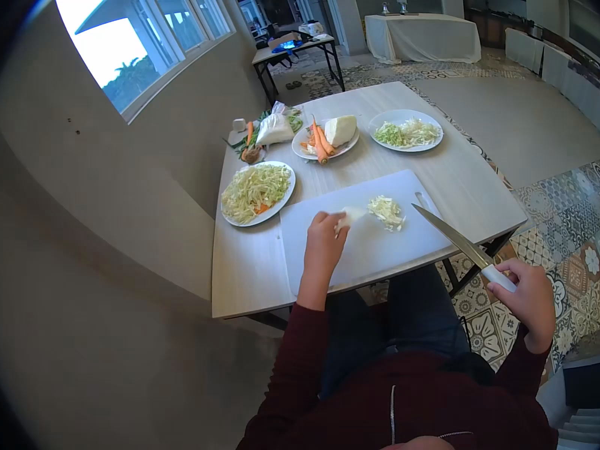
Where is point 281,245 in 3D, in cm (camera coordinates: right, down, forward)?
(-4.3, 4.8, 52.9)

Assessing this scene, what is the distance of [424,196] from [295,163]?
0.380 metres

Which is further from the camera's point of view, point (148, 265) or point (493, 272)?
point (148, 265)

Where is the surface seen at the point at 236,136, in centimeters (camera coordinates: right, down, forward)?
(-27.1, -37.3, 90.0)

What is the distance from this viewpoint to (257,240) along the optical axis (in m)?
0.565

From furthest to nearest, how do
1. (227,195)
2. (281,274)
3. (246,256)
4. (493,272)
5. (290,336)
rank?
(227,195)
(246,256)
(281,274)
(290,336)
(493,272)

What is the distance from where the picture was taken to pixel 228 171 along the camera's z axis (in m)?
0.772

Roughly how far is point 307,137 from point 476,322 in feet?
3.680

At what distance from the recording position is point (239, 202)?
58.9cm

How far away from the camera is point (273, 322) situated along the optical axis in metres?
0.651

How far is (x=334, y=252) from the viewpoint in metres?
0.385

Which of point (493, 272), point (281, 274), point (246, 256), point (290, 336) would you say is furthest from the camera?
point (246, 256)

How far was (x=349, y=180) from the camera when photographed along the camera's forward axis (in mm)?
574

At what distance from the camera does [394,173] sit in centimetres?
53.8

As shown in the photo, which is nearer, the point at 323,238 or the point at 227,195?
the point at 323,238

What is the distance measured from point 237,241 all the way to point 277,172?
0.216m

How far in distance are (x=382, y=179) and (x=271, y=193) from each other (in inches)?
11.02

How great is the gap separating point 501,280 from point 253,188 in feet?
1.847

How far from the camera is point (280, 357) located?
14.51 inches

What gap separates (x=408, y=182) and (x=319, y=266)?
0.312 m

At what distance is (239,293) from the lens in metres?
0.501

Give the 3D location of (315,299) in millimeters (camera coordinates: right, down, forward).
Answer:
(24, 124, 369)
